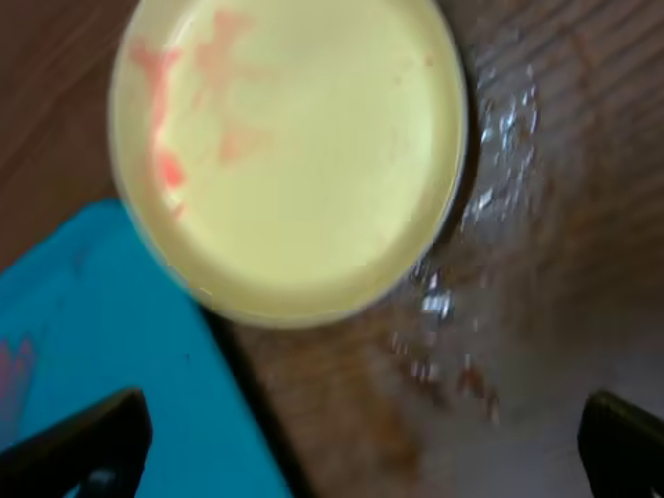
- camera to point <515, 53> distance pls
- Estimated at 187 mm.
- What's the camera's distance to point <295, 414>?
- 260 mm from the camera.
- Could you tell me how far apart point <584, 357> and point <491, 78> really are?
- About 131 mm.
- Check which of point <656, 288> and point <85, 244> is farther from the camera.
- That's point <85, 244>.
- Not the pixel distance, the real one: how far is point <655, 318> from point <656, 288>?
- About 13 mm, straight-line.
